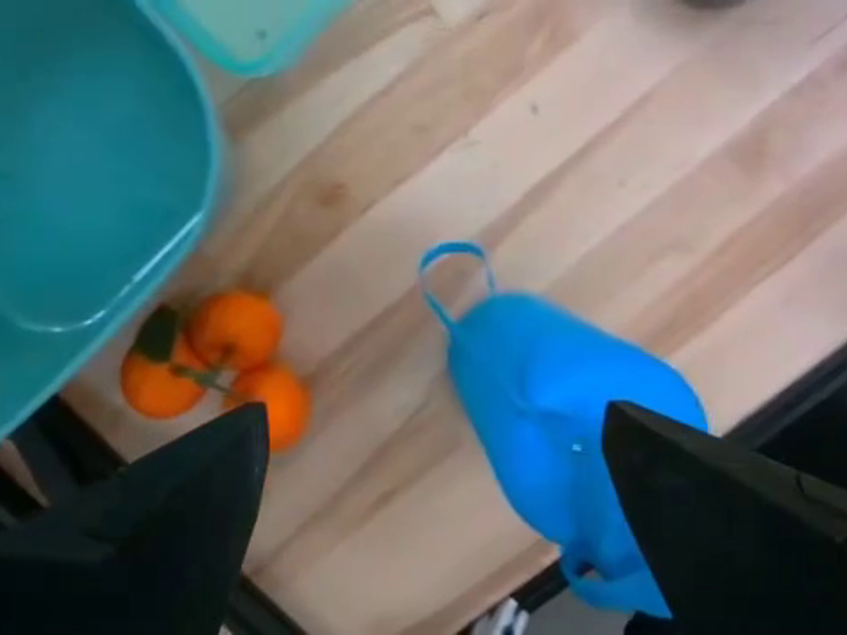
> If I nudge the blue cup horizontally to increase its separation from the gripper, does it move left or right?
Right.
> From which side should air be blown at the blue cup to move it toward the photo's middle, right or left?
Right.
